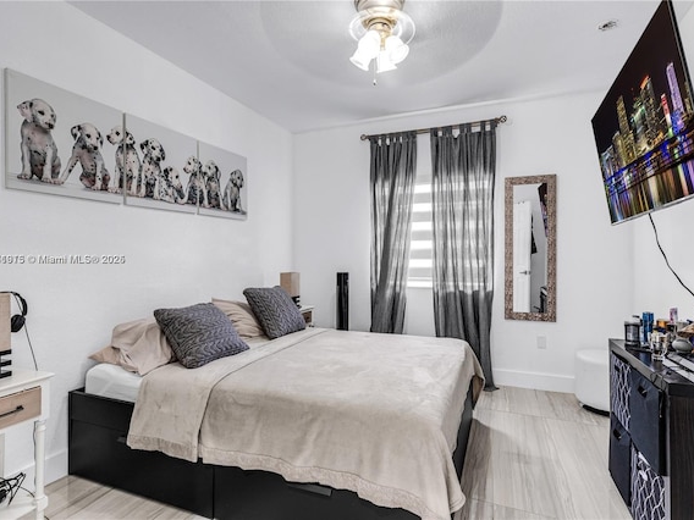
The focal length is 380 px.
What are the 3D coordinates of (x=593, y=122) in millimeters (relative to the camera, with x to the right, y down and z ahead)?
(1579, -880, 2379)

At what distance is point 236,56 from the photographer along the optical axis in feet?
9.53

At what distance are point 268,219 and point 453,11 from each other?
2672 mm

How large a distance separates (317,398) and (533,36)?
273 cm

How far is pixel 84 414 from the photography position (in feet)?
7.38

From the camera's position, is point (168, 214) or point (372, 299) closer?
point (168, 214)

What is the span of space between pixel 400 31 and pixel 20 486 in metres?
3.33

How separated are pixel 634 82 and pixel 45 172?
121 inches

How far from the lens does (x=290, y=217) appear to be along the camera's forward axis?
4.61m

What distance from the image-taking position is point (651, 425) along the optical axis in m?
1.47

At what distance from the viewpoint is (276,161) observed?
437 centimetres

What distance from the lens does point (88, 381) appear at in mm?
2268

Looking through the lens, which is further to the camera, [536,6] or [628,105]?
[536,6]

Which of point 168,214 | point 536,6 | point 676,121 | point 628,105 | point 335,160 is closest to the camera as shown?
point 676,121

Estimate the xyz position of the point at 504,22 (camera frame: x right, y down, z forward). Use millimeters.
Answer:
(1017, -1536, 2419)

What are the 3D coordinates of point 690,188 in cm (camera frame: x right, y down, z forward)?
(134, -28, 143)

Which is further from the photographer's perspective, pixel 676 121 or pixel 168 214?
pixel 168 214

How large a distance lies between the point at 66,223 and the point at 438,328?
317 centimetres

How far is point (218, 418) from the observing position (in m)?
1.89

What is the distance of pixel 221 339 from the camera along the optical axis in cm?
245

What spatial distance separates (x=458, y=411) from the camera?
199 centimetres

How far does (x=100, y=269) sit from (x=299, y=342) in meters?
1.41

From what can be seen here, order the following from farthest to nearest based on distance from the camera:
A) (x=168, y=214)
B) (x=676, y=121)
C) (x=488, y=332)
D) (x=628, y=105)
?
(x=488, y=332), (x=168, y=214), (x=628, y=105), (x=676, y=121)
